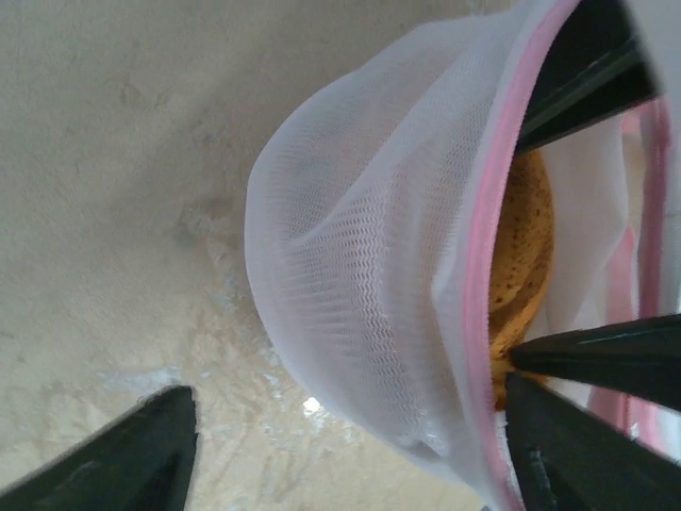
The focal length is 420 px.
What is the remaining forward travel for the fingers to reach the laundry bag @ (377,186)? 0.032 m.
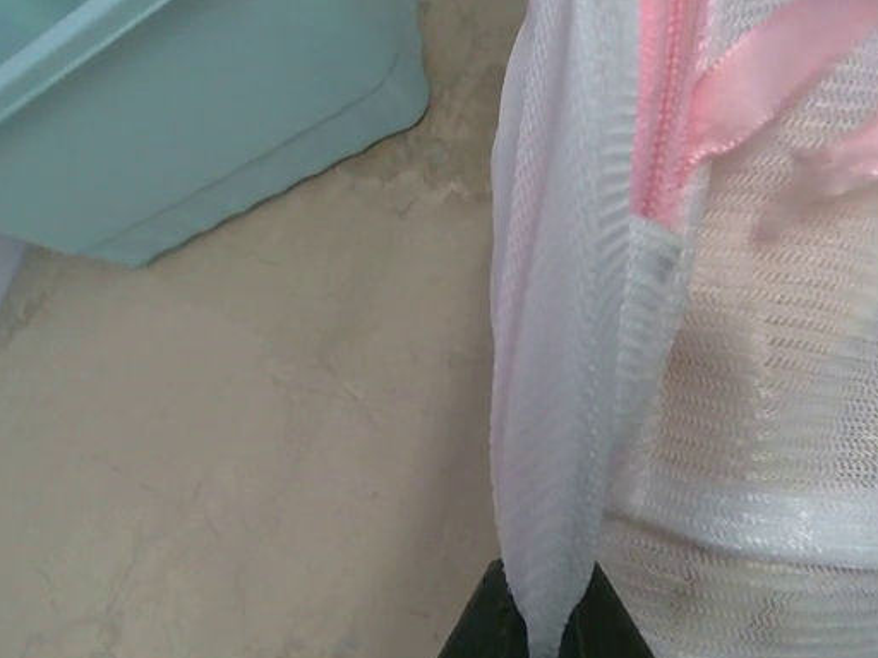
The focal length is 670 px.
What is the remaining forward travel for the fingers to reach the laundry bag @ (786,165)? 0.154 m.
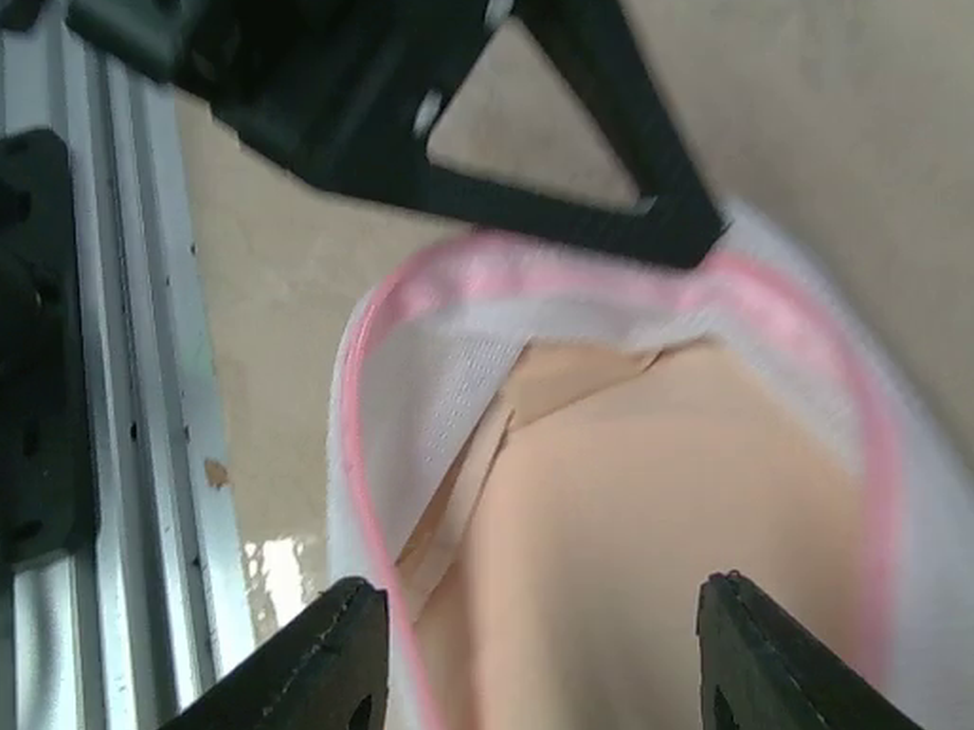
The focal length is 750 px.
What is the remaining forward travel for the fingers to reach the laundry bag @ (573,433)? 0.134 m.
